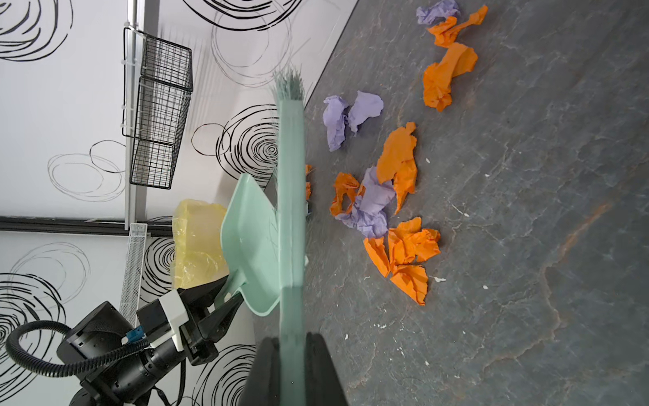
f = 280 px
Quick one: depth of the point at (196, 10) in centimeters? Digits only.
53.7
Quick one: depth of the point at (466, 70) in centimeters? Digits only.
36.7
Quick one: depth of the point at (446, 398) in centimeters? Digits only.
35.8
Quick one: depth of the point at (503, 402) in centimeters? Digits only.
31.1
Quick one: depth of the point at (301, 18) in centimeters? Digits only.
61.2
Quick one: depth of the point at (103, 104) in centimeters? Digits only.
60.1
